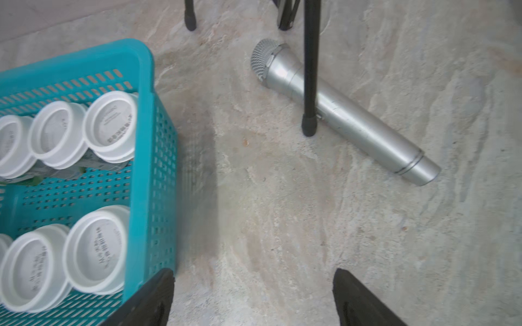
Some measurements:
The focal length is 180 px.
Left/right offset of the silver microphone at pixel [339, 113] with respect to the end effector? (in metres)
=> right 0.092 metres
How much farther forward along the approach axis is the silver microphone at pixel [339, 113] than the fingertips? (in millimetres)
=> 142 millimetres
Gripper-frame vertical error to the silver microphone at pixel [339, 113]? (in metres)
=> up 0.052 metres
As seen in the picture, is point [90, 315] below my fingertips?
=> yes
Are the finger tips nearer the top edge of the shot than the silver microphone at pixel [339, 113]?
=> no
